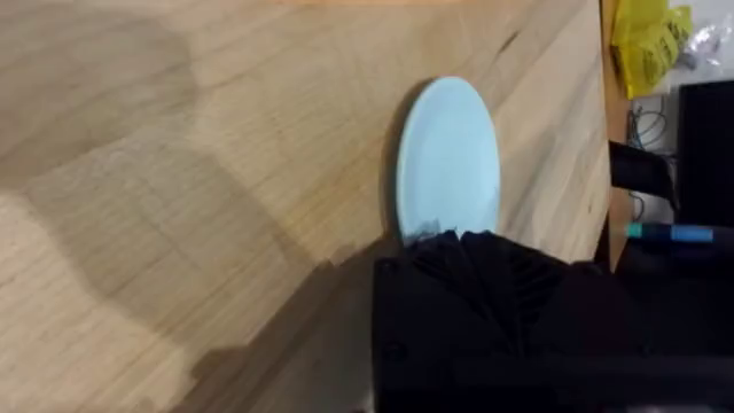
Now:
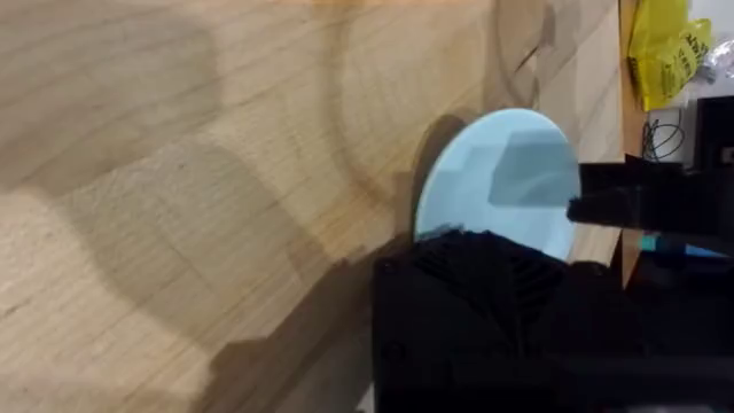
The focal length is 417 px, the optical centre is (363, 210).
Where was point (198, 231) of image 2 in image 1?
[182, 211]
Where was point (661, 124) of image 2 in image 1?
[644, 111]
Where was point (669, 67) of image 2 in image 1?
[651, 54]
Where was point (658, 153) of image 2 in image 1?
[643, 140]
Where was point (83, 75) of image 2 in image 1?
[57, 53]
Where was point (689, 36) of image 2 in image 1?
[670, 23]
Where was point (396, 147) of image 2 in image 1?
[379, 130]
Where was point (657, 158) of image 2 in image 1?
[642, 146]
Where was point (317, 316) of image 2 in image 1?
[304, 296]
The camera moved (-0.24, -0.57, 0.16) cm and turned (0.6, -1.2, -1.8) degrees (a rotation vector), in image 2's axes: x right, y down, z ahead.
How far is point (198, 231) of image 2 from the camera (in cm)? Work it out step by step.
Same point in image 1: (182, 211)
Lens distortion: small
With the camera's turn undone = (182, 211) rotated by (-0.6, 1.2, 1.8) degrees = (192, 210)
Parallax in y = 210 - 231 = -21 px
Pixels from centre = 210 - 210 = 0 px
Depth = (focal length · move down - pixels from centre · move ahead) / parallax = (417 · (-0.57) - 0 · 0.16) / (-21) = (-237.69 - 0) / (-21) = -237.69 / (-21) = 11.3 cm
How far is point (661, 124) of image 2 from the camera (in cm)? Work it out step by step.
Same point in image 1: (644, 111)
Lens distortion: small
With the camera's turn undone = (644, 111) rotated by (-0.6, 1.2, 1.8) degrees = (659, 123)
Parallax in x = 659 - 661 = -2 px, too small to triangulate
Depth ≈ 188.5 cm
